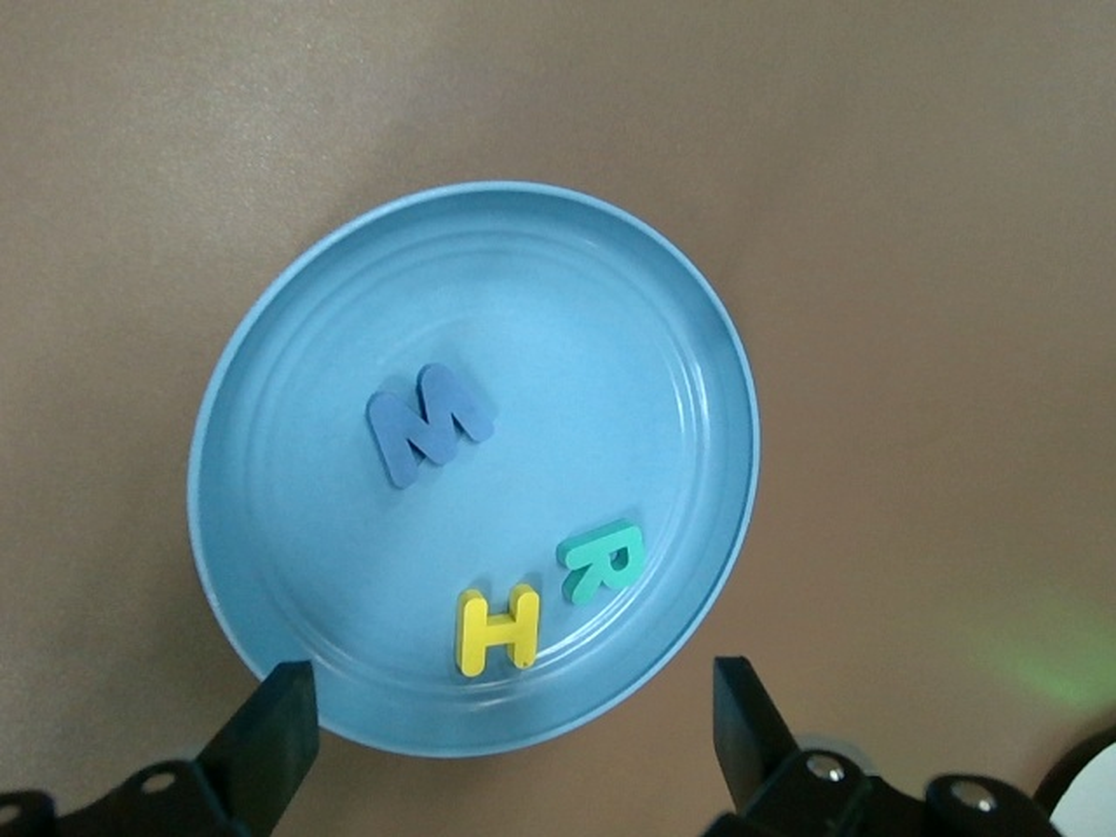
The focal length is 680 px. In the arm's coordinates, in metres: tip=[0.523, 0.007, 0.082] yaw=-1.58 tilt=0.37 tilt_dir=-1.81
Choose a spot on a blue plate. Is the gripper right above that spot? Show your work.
Blue plate: at (578, 332)
Spot straight below the gripper: (442, 542)
Offset right in the picture ≈ 0.053 m
Offset up in the picture ≈ 0.073 m
Picture right, in the arm's axes = (cos(yaw), sin(yaw)) = (cos(-1.58), sin(-1.58)) = (-0.009, -1.000)
Picture up, in the arm's axes = (-sin(yaw), cos(yaw)) = (1.000, -0.009)
Move = offset right · picture right + offset up · picture up = 0.053 · (-0.009, -1.000) + 0.073 · (1.000, -0.009) = (0.073, -0.054) m
Goal = tip + move = (0.523, 0.007) + (0.073, -0.054) = (0.596, -0.047) m
Length of the move = √(0.073² + (-0.054)²) = 0.091 m
Lined up (within 0.02 m)? 0.091 ≥ 0.02, so no
